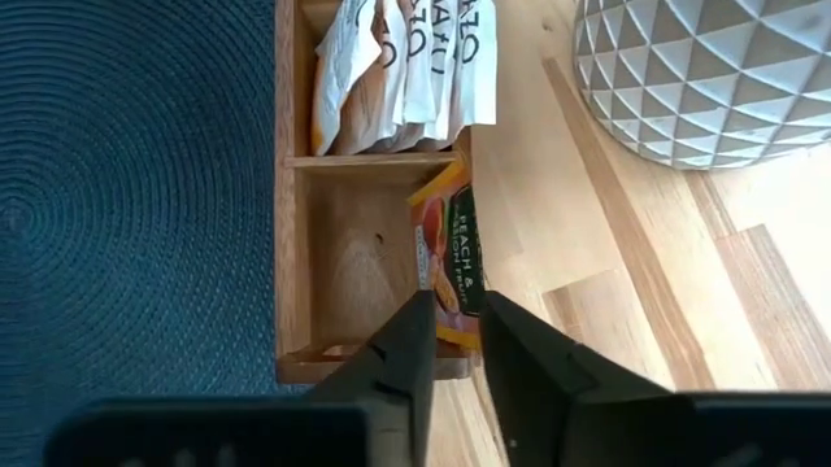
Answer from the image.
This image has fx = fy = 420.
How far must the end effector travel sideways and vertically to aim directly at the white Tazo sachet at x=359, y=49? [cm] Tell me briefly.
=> Approximately 3.2 centimeters to the left and 6.5 centimeters up.
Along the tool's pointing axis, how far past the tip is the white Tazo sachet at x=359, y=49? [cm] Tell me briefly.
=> 6.1 centimeters more.
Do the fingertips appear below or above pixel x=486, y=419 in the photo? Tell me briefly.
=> The fingertips appear above pixel x=486, y=419 in the photo.
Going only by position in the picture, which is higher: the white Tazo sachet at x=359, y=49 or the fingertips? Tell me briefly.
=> The white Tazo sachet at x=359, y=49 is higher in the picture.
